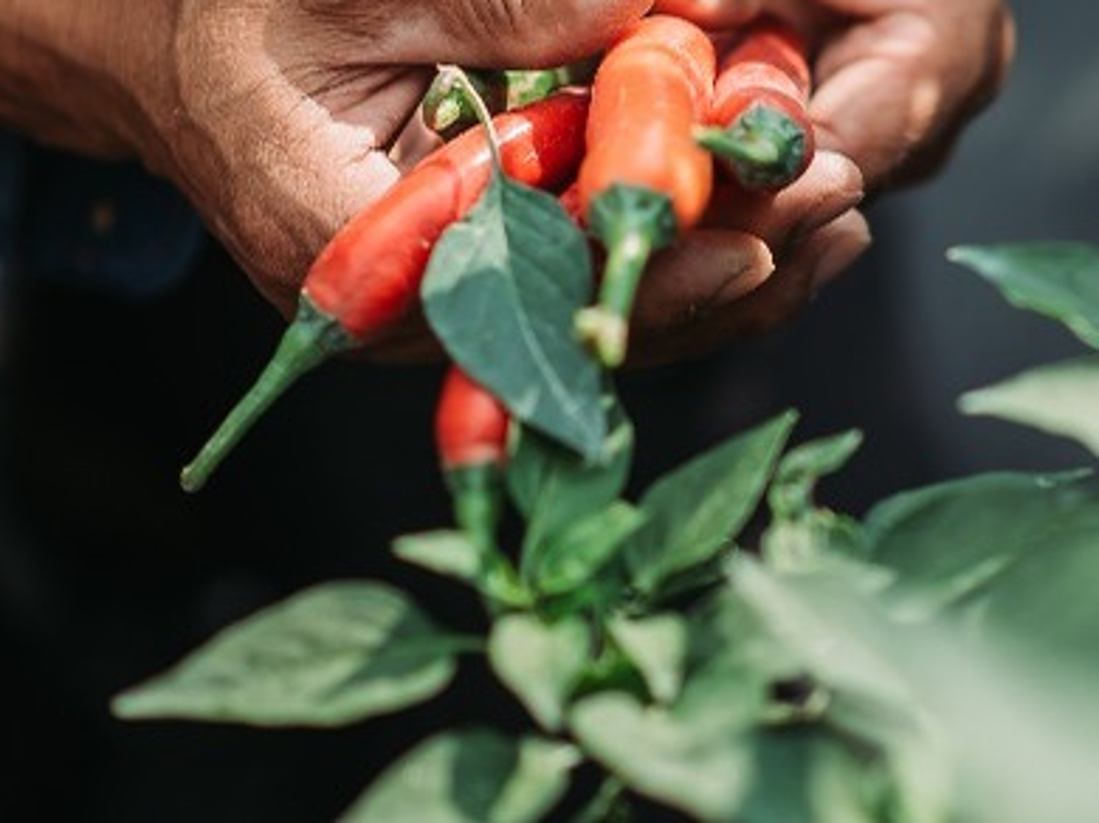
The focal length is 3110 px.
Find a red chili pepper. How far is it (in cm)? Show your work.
Location: (398, 255)
Edges: (178, 477), (576, 91)
Apparent size = √((576 - 178)² + (477 - 91)²) = 554 px
True size ≈ 9.4 cm
Distance = focal length · true size / apparent size = 3110 · 9.4 / 554 = 52.8 cm
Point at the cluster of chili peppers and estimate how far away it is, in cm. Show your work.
Location: (559, 150)
Edges: (181, 477), (796, 32)
Apparent size = √((796 - 181)² + (477 - 32)²) = 759 px
True size ≈ 13.0 cm
Distance = focal length · true size / apparent size = 3110 · 13.0 / 759 = 53.3 cm
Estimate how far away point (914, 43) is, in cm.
66.6
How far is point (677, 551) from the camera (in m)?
0.444
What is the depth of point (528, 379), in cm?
45.8
